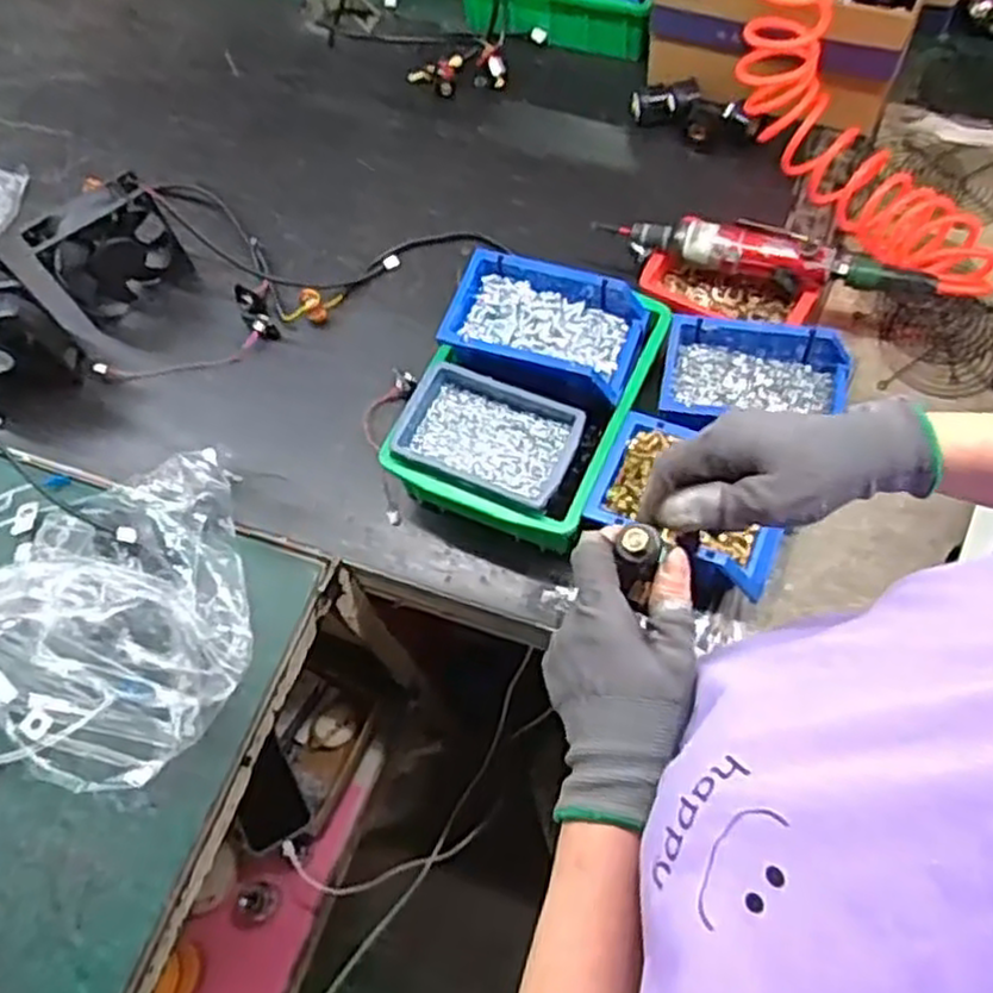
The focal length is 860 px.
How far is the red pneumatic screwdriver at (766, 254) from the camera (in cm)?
79.0
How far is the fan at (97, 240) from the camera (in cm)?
86.2
